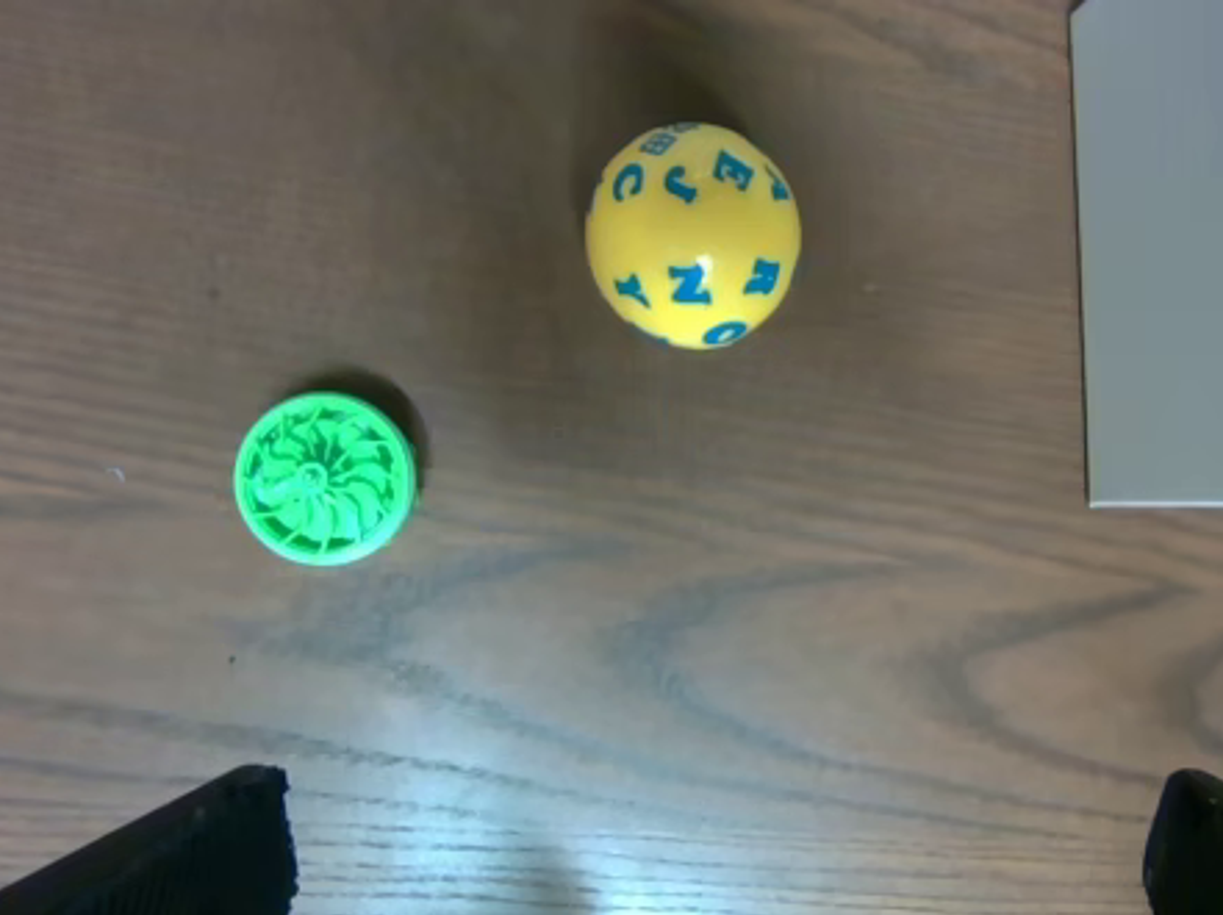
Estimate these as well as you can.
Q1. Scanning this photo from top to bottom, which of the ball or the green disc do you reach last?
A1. The green disc.

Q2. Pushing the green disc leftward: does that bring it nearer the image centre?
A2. No.

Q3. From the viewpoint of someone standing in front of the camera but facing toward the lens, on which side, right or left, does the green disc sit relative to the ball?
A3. Right.

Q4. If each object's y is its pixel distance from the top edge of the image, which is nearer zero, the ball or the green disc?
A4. The ball.

